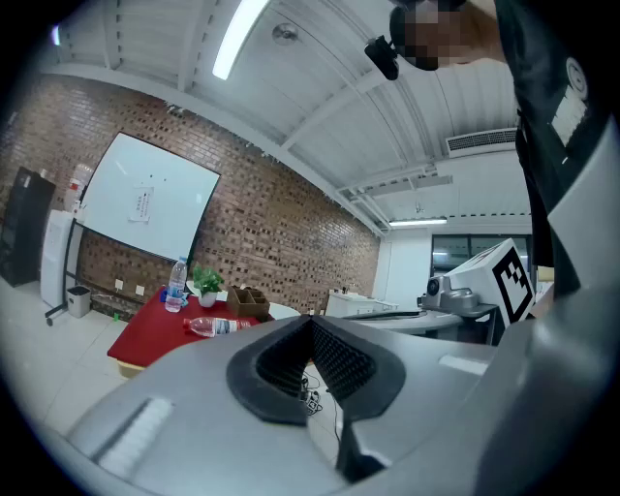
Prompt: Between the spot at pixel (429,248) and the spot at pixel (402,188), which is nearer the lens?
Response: The spot at pixel (402,188).

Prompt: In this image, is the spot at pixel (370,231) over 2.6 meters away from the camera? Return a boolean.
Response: True

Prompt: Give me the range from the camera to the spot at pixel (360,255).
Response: 3.30 meters.

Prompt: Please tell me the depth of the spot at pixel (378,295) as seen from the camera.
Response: 3.56 meters.

